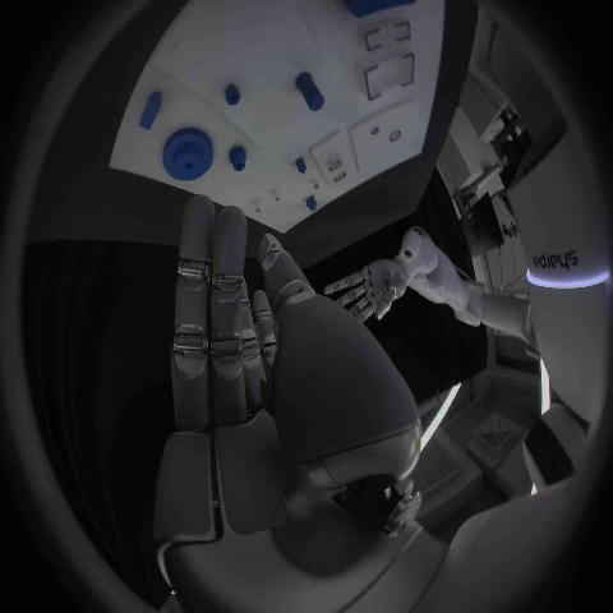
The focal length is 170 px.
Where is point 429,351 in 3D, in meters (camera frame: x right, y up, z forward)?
(0.940, -0.276, 1.042)

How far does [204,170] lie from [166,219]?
12.0 cm

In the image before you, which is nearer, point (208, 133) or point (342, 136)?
point (208, 133)

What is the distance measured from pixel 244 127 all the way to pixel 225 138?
0.098ft

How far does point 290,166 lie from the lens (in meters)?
0.242

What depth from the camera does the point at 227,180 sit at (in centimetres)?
21.7

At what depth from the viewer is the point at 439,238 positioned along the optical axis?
1.047 metres

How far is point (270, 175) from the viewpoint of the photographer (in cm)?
24.4

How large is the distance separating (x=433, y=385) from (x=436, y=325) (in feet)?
1.186

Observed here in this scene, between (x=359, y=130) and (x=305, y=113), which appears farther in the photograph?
(x=359, y=130)

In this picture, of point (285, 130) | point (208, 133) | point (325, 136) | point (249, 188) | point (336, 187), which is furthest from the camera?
point (336, 187)

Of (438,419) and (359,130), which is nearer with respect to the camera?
(359,130)

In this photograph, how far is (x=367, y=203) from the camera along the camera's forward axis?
1.444 ft

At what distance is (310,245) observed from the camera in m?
0.589

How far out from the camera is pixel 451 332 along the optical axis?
3.222 ft

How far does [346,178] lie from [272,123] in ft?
0.649

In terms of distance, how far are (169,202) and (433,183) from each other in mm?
1673

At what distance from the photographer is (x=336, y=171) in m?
0.276

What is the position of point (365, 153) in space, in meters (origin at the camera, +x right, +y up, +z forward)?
(0.114, 0.218, 0.250)

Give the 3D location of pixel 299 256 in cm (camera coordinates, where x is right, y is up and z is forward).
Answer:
(-1.0, 14.8, 63.5)

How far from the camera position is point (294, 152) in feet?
0.715

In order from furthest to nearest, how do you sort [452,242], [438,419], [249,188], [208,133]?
[438,419]
[452,242]
[249,188]
[208,133]

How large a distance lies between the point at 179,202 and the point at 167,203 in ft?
0.061
